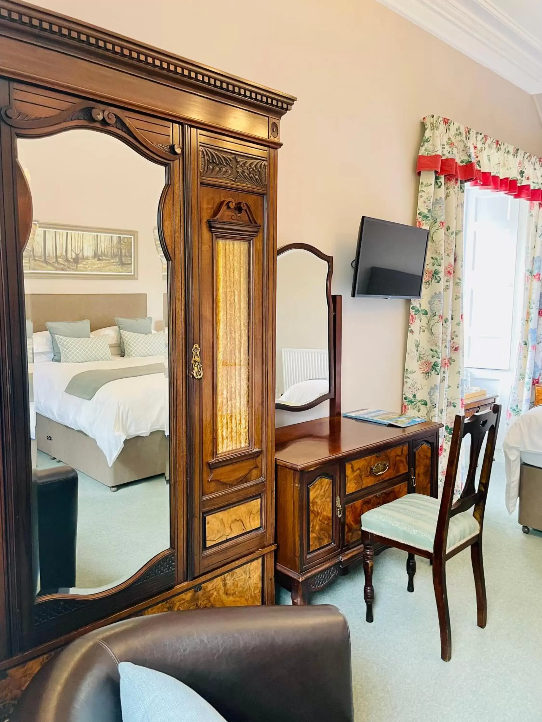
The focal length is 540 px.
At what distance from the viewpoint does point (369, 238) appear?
9.62ft

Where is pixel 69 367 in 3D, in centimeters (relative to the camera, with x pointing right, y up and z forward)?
(-55, -2, 146)

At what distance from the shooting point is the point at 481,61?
3840mm

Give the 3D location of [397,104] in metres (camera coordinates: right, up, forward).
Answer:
(0.75, 1.53, 3.21)

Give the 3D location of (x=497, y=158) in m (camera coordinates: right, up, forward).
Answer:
(1.64, 1.47, 3.89)

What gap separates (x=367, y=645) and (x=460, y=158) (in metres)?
2.97

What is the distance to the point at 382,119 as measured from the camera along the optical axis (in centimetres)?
314

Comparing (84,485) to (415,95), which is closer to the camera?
(84,485)

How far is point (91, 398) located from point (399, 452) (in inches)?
62.0

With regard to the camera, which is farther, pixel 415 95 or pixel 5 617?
pixel 415 95

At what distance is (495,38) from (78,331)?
3732 millimetres

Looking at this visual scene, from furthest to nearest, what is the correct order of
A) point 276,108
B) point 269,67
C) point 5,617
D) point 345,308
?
point 345,308
point 269,67
point 276,108
point 5,617

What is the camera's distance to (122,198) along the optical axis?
5.05 ft

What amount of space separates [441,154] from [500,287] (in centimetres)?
178

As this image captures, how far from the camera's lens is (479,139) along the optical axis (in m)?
3.69

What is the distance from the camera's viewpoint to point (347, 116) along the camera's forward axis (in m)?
2.93

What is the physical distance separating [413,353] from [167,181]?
2276 mm

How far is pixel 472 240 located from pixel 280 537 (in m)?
3.48

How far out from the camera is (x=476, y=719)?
5.76 feet

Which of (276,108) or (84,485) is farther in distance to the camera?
(276,108)

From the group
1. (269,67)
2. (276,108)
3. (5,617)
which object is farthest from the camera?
(269,67)

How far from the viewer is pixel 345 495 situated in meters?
2.33

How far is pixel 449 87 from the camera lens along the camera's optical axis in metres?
3.59
